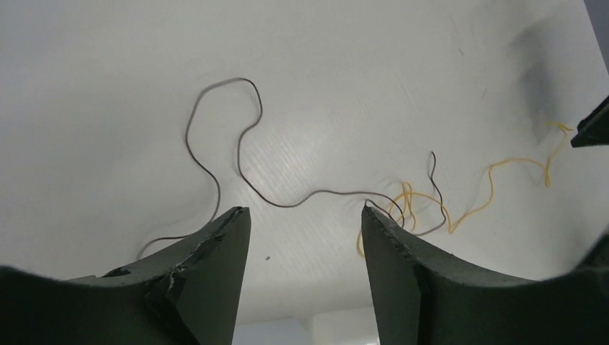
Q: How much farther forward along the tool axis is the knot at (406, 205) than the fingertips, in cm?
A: The knot at (406, 205): 15.0 centimetres.
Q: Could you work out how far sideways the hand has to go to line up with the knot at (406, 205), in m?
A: Should be 0.124 metres to the right.
